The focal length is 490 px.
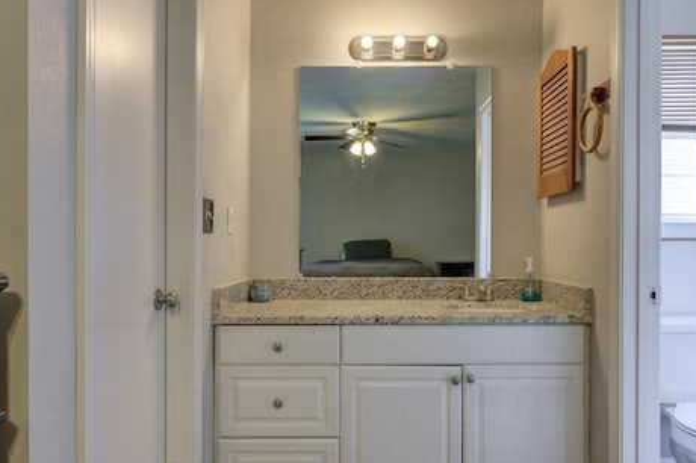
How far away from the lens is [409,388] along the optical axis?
72.1 inches

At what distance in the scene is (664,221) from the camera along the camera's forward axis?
238 cm

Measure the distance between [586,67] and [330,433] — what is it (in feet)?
5.65

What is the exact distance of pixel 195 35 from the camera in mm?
1599

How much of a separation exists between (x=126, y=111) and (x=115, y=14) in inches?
9.1

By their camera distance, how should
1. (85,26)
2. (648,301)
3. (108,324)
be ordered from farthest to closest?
(648,301), (108,324), (85,26)

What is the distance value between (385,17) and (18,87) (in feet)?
6.54

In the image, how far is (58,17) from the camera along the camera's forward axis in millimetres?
862

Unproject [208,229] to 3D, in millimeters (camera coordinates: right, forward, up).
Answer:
(-500, 1739, 7)

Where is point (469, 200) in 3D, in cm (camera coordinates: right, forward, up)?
(61, 242, 15)

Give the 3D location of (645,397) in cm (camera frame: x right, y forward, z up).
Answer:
(99, 159, -55)

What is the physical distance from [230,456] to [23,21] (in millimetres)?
1579

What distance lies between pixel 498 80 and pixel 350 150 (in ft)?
2.68

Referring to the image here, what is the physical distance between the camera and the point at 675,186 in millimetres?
2424

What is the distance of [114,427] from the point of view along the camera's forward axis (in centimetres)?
118

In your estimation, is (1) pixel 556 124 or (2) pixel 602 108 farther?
(1) pixel 556 124

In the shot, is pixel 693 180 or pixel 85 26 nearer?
pixel 85 26

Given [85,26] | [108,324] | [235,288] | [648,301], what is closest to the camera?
[85,26]

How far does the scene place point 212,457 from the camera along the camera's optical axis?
1.81 m

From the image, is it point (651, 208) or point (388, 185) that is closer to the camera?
point (651, 208)

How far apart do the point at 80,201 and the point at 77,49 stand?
28cm

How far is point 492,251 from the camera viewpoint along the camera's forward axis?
241cm

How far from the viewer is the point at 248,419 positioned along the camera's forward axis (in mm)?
1830
